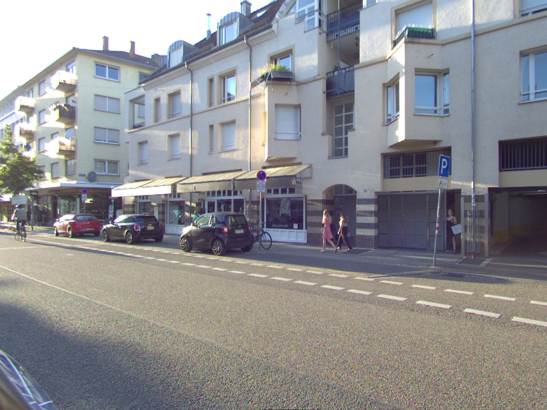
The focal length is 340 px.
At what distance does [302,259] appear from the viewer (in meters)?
11.6

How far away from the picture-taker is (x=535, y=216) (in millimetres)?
19275

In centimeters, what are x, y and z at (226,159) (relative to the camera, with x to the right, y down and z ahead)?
(-262, -251, 1930)

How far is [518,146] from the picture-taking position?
11751 mm

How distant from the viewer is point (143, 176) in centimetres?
2519

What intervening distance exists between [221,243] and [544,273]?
9656mm

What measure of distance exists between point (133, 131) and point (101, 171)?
10.5 m

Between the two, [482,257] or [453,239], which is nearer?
[482,257]

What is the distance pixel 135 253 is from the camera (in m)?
13.4

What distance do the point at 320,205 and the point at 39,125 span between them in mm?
39106

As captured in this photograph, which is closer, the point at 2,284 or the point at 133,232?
the point at 2,284

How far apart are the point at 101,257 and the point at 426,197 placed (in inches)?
481

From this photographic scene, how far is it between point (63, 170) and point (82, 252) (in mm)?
26928

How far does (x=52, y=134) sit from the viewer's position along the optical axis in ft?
123

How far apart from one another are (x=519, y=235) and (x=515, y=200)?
6.03 feet

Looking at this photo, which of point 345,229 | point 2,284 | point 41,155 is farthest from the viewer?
point 41,155

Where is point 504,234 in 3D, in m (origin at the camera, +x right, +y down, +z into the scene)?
(10.17, 1.27, 14.57)

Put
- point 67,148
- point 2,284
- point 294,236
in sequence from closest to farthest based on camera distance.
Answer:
point 2,284 < point 294,236 < point 67,148

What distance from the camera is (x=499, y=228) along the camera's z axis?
48.1 feet

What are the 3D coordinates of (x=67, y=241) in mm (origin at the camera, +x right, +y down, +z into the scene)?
(-11169, 1911, 19076)

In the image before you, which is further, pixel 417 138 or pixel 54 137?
pixel 54 137

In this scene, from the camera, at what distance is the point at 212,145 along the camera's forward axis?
2056 cm

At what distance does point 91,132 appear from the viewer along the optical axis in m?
33.6
